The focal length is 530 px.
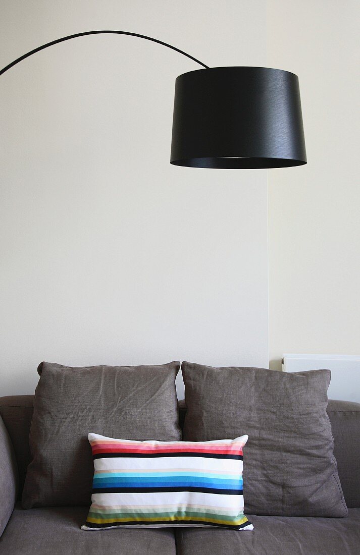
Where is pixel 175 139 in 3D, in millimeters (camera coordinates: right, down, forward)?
(-12, -411, 1567)

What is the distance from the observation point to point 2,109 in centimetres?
264

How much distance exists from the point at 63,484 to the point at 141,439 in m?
0.36

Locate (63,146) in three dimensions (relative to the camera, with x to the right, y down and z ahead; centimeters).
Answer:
(-58, -66, 264)

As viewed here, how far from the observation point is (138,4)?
263 centimetres

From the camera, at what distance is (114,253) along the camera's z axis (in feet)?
8.74

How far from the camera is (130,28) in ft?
8.64

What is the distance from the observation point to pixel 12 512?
2.11 m

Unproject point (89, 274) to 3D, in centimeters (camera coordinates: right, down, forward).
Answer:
(-46, -2, 266)

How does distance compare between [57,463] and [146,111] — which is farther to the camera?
[146,111]

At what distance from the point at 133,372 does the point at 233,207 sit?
976 mm

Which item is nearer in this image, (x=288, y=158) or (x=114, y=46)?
(x=288, y=158)

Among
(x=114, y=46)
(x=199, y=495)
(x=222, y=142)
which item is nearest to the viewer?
(x=222, y=142)

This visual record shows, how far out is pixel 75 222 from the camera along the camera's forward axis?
266 cm

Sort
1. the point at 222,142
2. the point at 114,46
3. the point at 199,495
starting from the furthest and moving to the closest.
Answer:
1. the point at 114,46
2. the point at 199,495
3. the point at 222,142

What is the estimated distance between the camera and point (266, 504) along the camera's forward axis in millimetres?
2109

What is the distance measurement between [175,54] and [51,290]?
1.34 m

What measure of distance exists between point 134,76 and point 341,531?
223cm

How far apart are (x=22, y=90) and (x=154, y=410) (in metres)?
1.69

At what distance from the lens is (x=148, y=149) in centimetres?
265

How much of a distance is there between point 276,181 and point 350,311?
31.2 inches

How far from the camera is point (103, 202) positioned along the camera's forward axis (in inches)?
105

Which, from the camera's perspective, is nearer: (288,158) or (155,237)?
(288,158)
